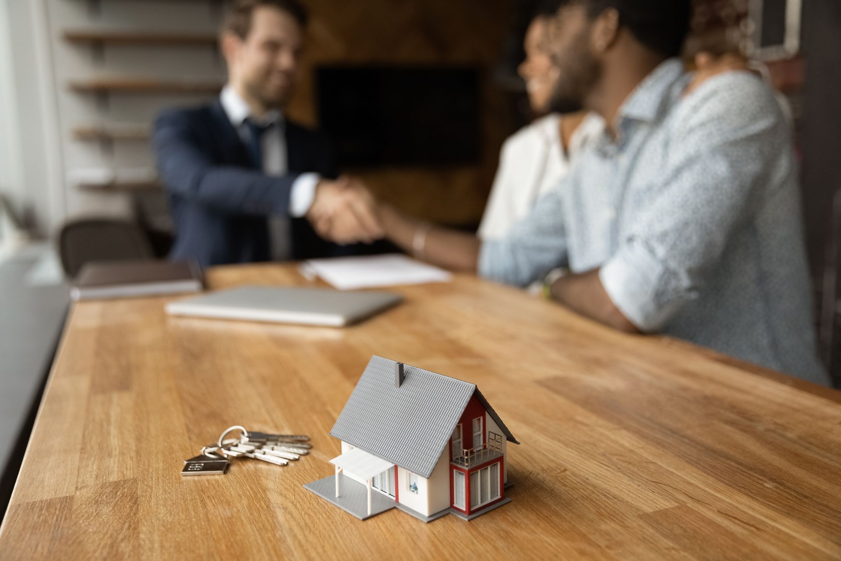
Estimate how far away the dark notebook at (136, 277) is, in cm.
147.1
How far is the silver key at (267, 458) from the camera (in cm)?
60.6
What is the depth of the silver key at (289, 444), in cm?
64.1
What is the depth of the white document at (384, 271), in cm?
163.3
